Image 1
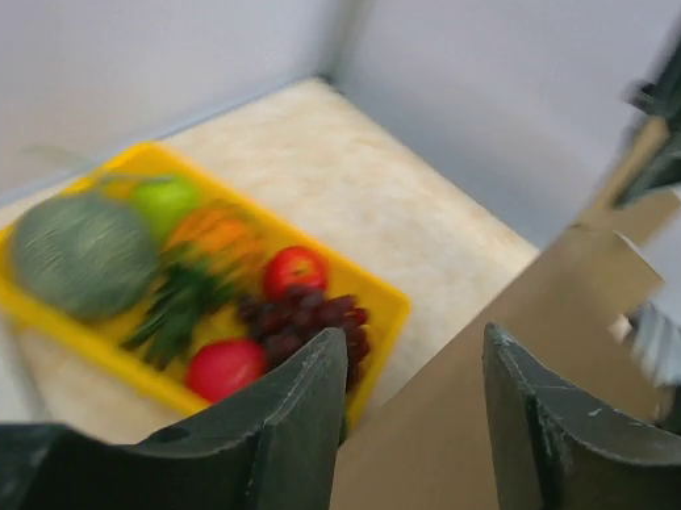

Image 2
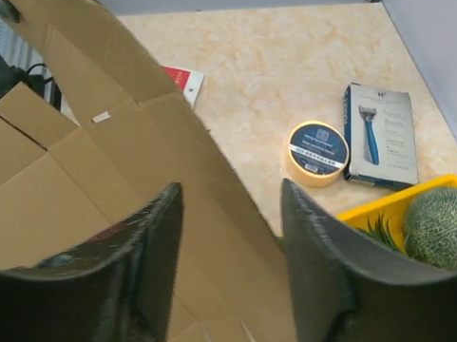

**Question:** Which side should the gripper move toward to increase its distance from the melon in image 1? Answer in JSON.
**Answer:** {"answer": "right"}

